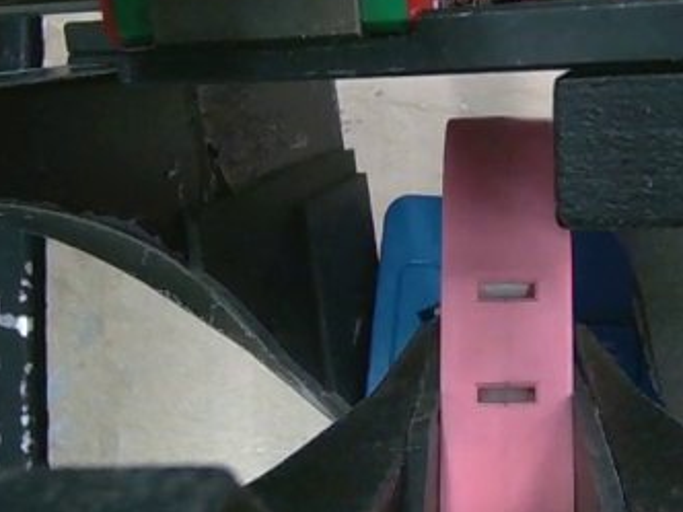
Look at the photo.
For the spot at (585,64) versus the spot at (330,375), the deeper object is the spot at (330,375).
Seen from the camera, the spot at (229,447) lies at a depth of 274 millimetres.
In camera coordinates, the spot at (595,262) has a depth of 162 millimetres.
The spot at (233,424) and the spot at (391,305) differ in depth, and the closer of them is the spot at (391,305).
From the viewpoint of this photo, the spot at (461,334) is 110 millimetres away.
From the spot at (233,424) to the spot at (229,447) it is 6 millimetres.
